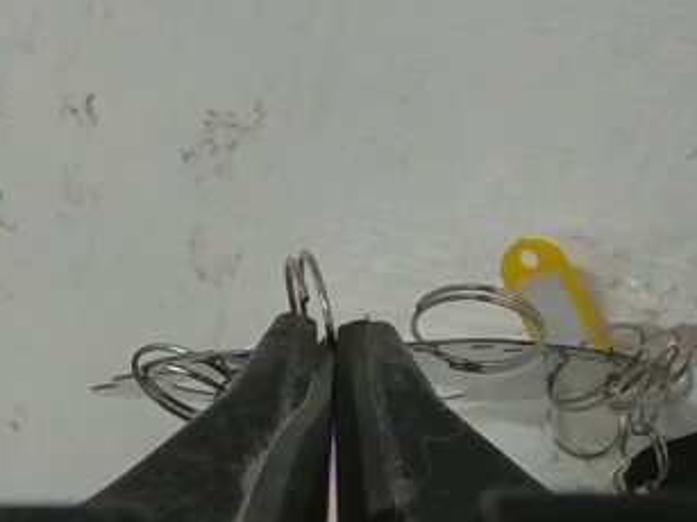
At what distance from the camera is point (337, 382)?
122 millimetres

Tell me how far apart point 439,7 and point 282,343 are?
0.248 m

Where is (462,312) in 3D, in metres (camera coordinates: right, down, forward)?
(0.037, 0.016, 0.325)

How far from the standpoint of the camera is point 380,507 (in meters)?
0.080

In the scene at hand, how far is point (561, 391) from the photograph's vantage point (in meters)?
0.307

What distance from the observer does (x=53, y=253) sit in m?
0.394

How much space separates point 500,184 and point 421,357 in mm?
63

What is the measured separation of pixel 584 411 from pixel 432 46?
0.137m

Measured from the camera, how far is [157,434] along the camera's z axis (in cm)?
35.9

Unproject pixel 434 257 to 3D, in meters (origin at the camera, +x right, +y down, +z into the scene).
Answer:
(0.029, -0.001, 0.332)

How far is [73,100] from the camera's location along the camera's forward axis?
0.406 meters

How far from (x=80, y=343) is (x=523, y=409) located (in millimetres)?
173

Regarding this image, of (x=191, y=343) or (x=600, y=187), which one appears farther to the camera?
(x=191, y=343)

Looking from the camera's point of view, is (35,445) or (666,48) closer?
(666,48)

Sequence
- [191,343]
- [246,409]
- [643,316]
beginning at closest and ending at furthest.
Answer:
[246,409]
[643,316]
[191,343]

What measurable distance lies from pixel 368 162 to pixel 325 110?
28 millimetres

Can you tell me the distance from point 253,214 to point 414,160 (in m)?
0.064

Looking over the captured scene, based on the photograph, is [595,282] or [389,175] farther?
[389,175]

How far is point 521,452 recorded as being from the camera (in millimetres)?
309

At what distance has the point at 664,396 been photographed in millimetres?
296

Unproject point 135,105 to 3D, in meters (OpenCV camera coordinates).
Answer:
(-0.085, -0.063, 0.393)

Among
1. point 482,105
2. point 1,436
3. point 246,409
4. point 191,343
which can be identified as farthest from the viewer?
point 1,436

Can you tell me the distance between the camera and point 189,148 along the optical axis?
14.94 inches
